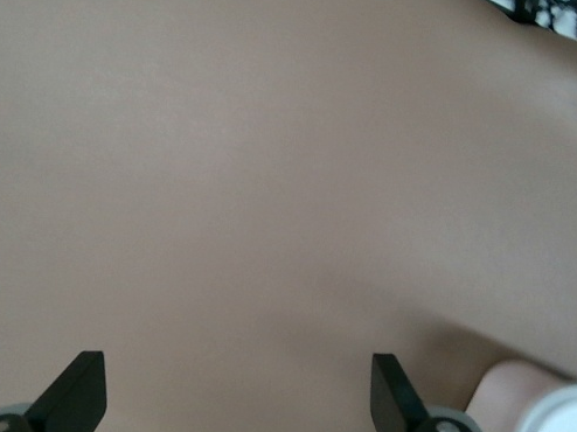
Q: Quick one: the point at column 136, row 385 nearer the lens than the point at column 407, row 396? (yes/no)
A: no
Q: How much distance separates the camera from the point at column 294, row 244, in m? Just the number.
A: 0.568
Q: How far does the camera sit from the point at column 101, row 269, in m? Just the number.
A: 0.560
Q: What depth would a depth sensor at the camera report for the point at column 53, row 316, in m? Just the number.
A: 0.561
Q: How distant is the point at column 101, row 334 from the point at column 342, row 429, in m? Just the number.
A: 0.331
Q: Estimate depth: the point at column 342, row 429. I need it in m. Just the number.
A: 0.584
